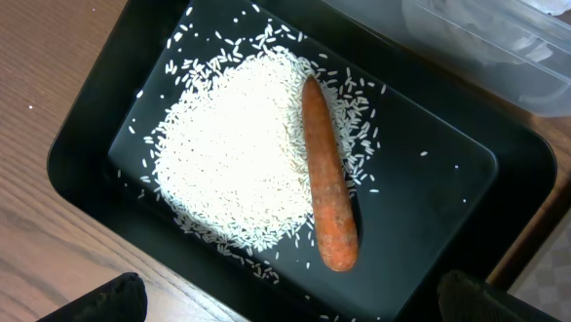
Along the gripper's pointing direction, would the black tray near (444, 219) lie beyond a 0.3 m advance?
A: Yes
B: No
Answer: B: No
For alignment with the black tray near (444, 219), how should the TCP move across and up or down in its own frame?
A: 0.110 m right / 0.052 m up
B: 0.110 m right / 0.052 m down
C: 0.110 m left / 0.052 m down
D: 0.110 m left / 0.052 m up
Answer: B: 0.110 m right / 0.052 m down
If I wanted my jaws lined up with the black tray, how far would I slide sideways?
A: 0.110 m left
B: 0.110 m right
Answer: B: 0.110 m right
